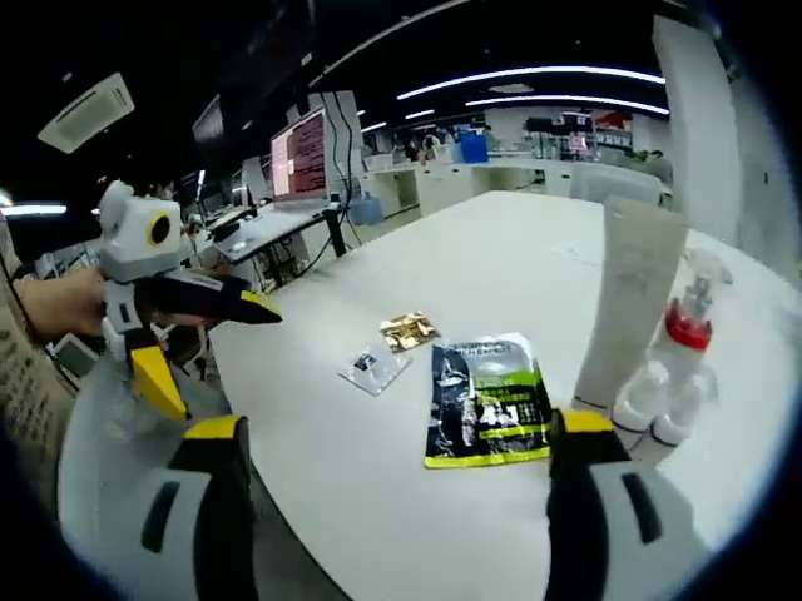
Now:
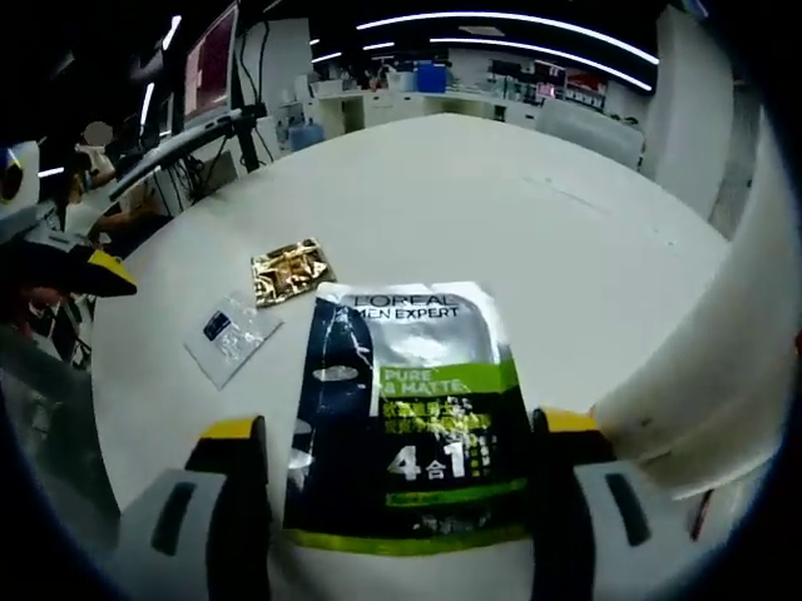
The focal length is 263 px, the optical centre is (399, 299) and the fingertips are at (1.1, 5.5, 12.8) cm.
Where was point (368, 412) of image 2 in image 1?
[468, 396]
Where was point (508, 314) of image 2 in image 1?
[540, 347]
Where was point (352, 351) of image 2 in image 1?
[458, 370]
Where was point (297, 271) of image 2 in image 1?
[414, 331]
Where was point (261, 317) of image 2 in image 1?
[396, 357]
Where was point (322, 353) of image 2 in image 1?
[441, 373]
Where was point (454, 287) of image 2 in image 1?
[508, 336]
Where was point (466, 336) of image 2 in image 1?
[515, 360]
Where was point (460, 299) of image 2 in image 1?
[511, 343]
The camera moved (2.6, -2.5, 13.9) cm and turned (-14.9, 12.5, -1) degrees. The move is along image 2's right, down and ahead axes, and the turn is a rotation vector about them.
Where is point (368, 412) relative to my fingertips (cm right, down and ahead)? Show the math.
Same point in image 1: (468, 396)
Lens distortion: small
With the camera's turn undone = (468, 396) rotated by (14.9, -12.5, 1) degrees = (406, 322)
Disparity in y = 322 - 412 = -90 px
Pixels from centre = 322 - 299 = 23 px
Depth = (focal length * move down - pixels from centre * move ahead) / disparity = (263 * (-2.5) - 23 * 13.9) / (-90) = (-657.5 - 319.7) / (-90) = -977.2 / (-90) = 10.9 cm
Right of the camera ~ -1.4 cm
Down from the camera ~ 5.0 cm
From the fingertips = (right, down, depth) - fingertips = (-1.4, 5.0, 10.9) - (1.1, 5.5, 12.8) = (-2.5, -0.5, -1.9) cm
Would the fingertips close on that exact spot? maybe
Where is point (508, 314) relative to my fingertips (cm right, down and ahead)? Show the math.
Same point in image 1: (540, 347)
Lens distortion: too large to triangulate
Depth ~ 16.0 cm
Right of the camera ~ 7.1 cm
Down from the camera ~ 1.0 cm
From the fingertips = (right, down, depth) - fingertips = (7.1, 1.0, 16.0) - (1.1, 5.5, 12.8) = (6.0, -4.5, 3.2) cm
Would the fingertips close on that exact spot? no
